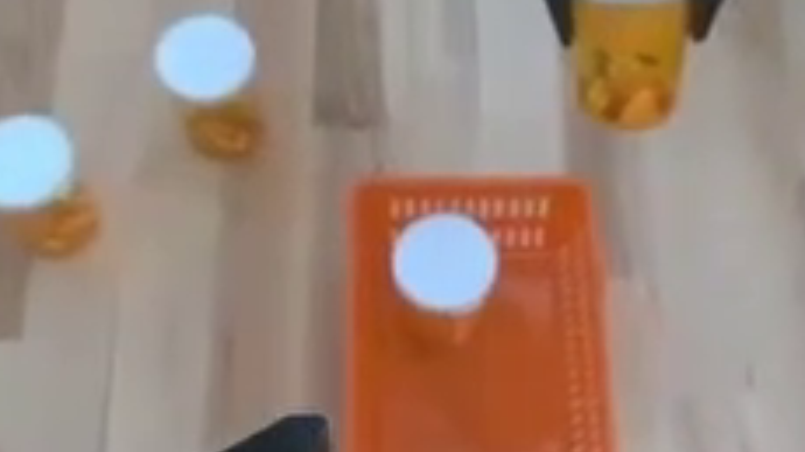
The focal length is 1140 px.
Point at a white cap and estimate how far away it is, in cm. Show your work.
Pixel: (204, 50)
Edges: (155, 57), (253, 57)
Size in pixels = 253 - 155 = 98 px
True size ≈ 4.5 cm
Distance from the camera = focal length · true size / size in pixels = 1140 · 4.5 / 98 = 52.3 cm
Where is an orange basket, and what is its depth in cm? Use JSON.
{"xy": [477, 425], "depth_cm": 53.3}
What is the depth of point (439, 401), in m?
0.54
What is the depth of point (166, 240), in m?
0.56
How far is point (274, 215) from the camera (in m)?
0.57
